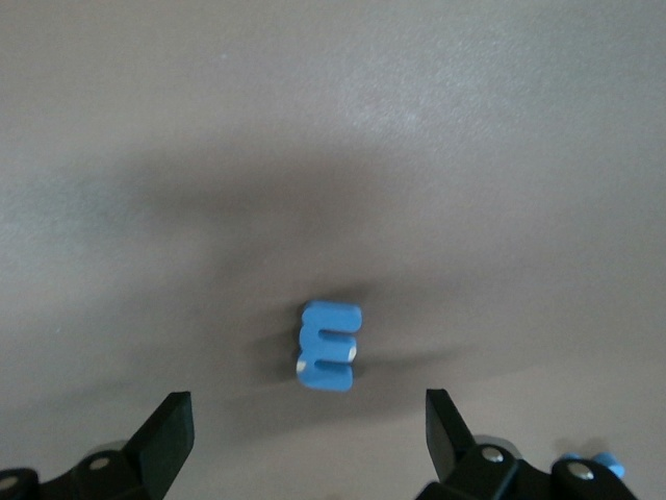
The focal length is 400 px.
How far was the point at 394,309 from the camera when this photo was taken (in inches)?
6.61

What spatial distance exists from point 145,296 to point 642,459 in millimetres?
237

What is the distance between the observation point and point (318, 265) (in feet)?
0.534

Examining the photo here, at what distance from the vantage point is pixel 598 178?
0.506 ft

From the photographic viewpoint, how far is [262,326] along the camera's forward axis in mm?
170

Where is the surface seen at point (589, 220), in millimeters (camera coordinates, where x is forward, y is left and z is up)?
(158, -101, 12)

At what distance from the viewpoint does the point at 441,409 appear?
129 millimetres

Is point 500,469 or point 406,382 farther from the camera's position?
point 406,382

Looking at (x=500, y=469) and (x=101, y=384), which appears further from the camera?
(x=101, y=384)

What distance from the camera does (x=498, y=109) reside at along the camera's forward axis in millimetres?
148

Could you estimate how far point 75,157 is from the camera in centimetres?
15.2

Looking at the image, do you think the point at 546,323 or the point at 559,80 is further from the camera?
the point at 546,323

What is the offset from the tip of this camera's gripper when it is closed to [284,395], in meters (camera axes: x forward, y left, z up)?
(0.014, 0.012, -0.004)

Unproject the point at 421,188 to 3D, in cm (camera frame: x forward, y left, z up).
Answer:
(15.5, -3.3, 2.4)

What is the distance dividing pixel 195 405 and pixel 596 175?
192 mm

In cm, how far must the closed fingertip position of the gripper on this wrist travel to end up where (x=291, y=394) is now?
1.7

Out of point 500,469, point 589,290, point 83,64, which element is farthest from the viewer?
point 589,290

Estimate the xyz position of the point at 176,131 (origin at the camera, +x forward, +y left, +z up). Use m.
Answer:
(0.149, 0.059, 0.045)

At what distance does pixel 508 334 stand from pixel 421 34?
124 mm

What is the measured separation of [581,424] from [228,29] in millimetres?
221

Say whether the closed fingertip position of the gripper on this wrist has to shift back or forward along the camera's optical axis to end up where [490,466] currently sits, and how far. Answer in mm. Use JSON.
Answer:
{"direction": "back", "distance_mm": 64}

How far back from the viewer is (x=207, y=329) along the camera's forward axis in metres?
0.170

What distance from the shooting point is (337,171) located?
0.503 ft

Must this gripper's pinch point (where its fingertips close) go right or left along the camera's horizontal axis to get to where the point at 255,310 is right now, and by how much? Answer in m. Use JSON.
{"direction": "left", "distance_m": 0.022}

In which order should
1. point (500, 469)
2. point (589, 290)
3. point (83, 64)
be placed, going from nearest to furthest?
point (500, 469) < point (83, 64) < point (589, 290)

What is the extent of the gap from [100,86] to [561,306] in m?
0.200

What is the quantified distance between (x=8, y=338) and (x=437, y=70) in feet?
0.674
